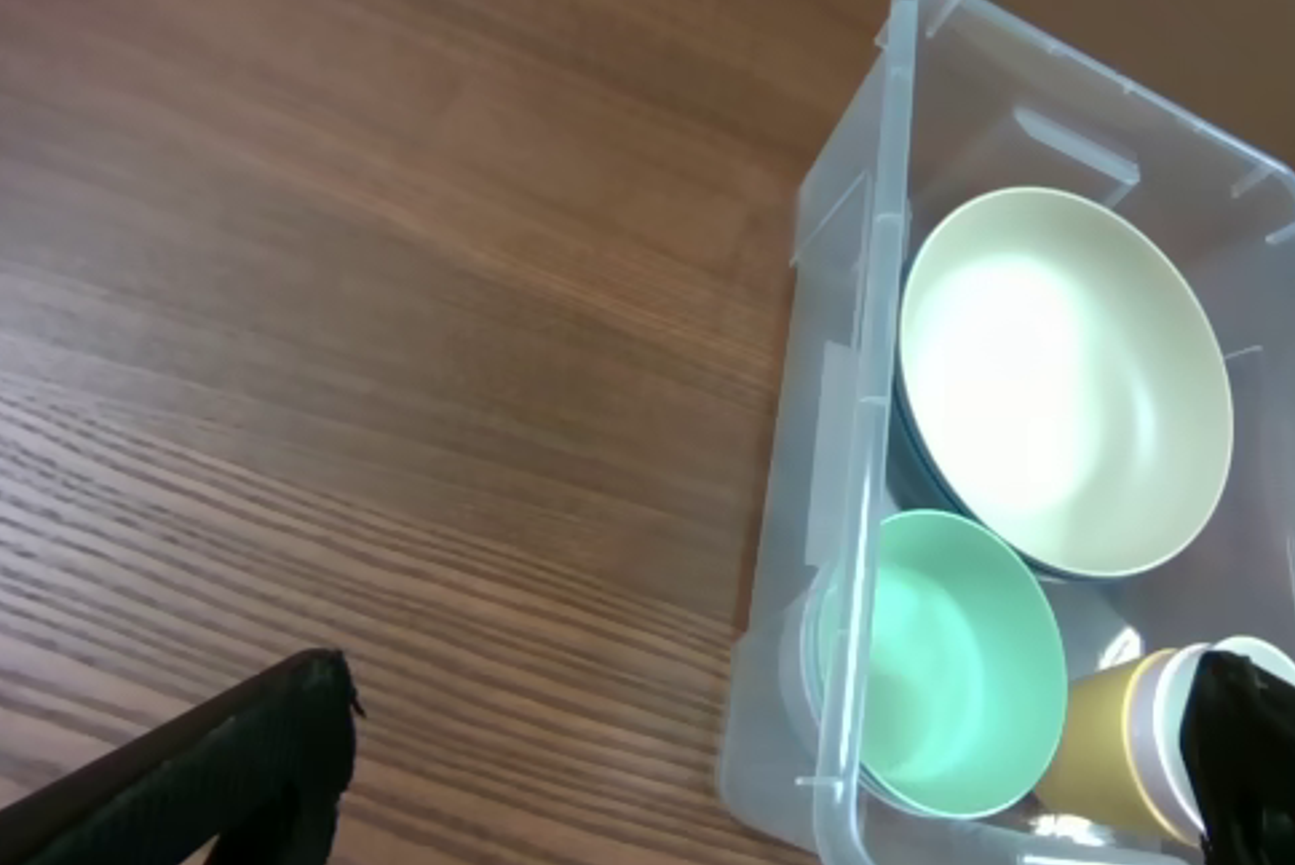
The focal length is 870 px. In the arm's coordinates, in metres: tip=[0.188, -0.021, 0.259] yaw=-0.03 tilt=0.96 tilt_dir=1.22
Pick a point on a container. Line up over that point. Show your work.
Container: pixel (983, 113)
Where the gripper would land: (465, 758)
Offset right in the picture ≈ 0.205 m
Offset up in the picture ≈ 0.319 m
Picture right, in the arm's axes = (cos(yaw), sin(yaw)) = (cos(-0.03), sin(-0.03)) = (1.000, -0.030)
Picture up, in the arm's axes = (-sin(yaw), cos(yaw)) = (0.030, 1.000)
Move = offset right * picture right + offset up * picture up = 0.205 * (1.000, -0.030) + 0.319 * (0.030, 1.000) = (0.215, 0.313) m
Target = tip + move = (0.188, -0.021) + (0.215, 0.313) = (0.403, 0.292) m
Distance to move = sqrt(0.215^2 + 0.313^2) = 0.380 m
Lined up before the move (within 0.02 m)? 0.380 >= 0.02, so no
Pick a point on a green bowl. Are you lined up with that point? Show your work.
Green bowl: pixel (967, 652)
Where the gripper would land: (465, 758)
Offset right in the picture ≈ 0.212 m
Offset up in the picture ≈ 0.050 m
Picture right, in the arm's axes = (cos(yaw), sin(yaw)) = (cos(-0.03), sin(-0.03)) = (1.000, -0.030)
Picture up, in the arm's axes = (-sin(yaw), cos(yaw)) = (0.030, 1.000)
Move = offset right * picture right + offset up * picture up = 0.212 * (1.000, -0.030) + 0.050 * (0.030, 1.000) = (0.213, 0.044) m
Target = tip + move = (0.188, -0.021) + (0.213, 0.044) = (0.401, 0.023) m
Distance to move = sqrt(0.213^2 + 0.044^2) = 0.217 m
Lined up (within 0.02 m)? 0.217 >= 0.02, so no
